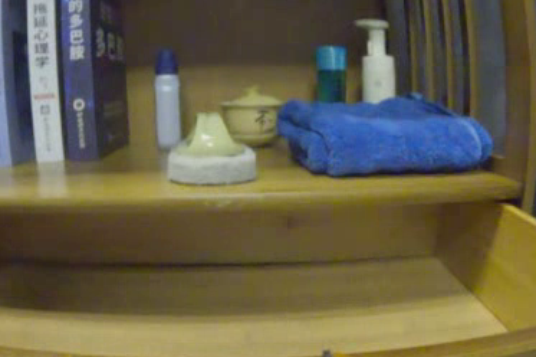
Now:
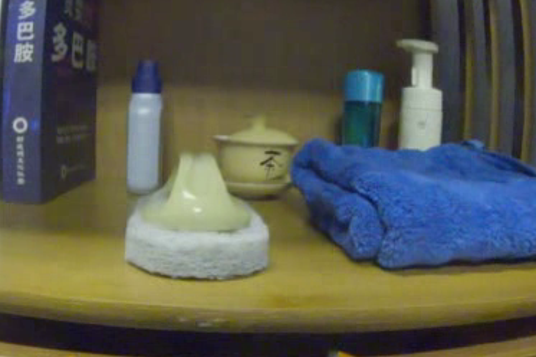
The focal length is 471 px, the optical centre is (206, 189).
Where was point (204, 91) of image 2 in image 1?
[210, 69]
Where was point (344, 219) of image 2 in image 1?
[305, 148]
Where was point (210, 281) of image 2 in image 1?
[220, 185]
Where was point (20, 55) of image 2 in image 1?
[74, 54]
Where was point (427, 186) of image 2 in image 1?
[356, 122]
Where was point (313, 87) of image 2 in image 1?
[295, 60]
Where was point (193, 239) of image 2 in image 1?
[209, 160]
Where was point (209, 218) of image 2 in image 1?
[218, 148]
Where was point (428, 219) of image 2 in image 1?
[354, 142]
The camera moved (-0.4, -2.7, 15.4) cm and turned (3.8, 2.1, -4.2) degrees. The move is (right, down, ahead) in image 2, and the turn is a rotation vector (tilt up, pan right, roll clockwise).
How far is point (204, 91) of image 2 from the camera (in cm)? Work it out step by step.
Match in image 1: (210, 69)
Lens distortion: too large to triangulate
Depth ~ 51.4 cm
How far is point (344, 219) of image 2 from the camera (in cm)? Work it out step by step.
Match in image 1: (305, 148)
Lens distortion: too large to triangulate
Depth ~ 26.0 cm
